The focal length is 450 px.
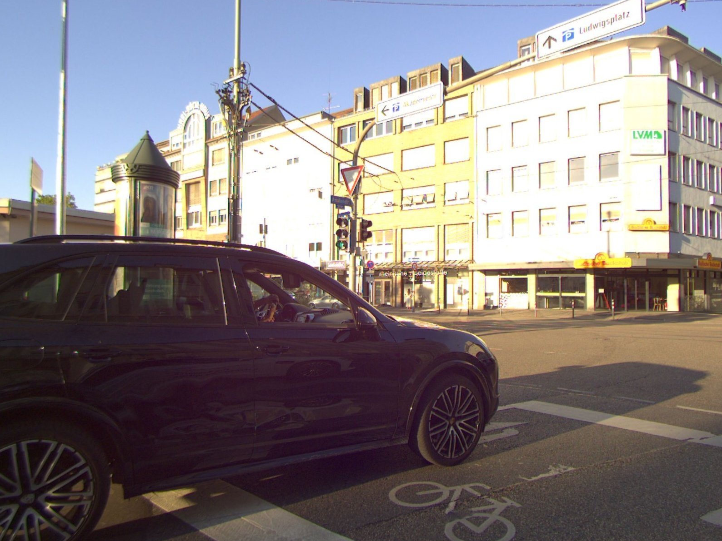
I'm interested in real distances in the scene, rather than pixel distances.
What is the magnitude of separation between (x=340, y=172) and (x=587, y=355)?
6.97m

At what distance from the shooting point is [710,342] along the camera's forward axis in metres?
11.5

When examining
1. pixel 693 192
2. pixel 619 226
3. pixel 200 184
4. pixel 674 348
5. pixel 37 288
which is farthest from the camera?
pixel 200 184

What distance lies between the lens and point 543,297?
104ft

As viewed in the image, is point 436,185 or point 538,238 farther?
point 436,185

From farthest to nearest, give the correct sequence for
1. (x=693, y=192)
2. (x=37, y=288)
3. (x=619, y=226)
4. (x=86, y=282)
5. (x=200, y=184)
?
1. (x=200, y=184)
2. (x=693, y=192)
3. (x=619, y=226)
4. (x=86, y=282)
5. (x=37, y=288)

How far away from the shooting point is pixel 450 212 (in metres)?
34.5

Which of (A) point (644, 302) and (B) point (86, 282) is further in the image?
(A) point (644, 302)

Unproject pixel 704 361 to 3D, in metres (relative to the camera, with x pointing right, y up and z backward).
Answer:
(6.43, -1.65, -8.63)

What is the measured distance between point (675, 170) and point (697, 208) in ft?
12.9

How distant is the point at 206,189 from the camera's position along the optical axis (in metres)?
50.4

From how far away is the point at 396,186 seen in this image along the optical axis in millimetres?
37239

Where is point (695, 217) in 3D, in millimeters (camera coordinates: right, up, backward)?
(22561, 3428, -31100)

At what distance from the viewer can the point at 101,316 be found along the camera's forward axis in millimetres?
2564

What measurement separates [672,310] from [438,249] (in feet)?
50.0

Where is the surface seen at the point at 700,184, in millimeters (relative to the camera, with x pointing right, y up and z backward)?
(22886, 5620, -31178)

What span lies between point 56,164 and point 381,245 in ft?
103

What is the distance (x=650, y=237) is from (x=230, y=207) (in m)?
26.0

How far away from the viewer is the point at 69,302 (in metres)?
2.55

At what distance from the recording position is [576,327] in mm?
15737

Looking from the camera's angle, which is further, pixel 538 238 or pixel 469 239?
pixel 469 239

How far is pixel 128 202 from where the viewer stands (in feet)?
36.5

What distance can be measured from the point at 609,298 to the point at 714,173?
1628 cm
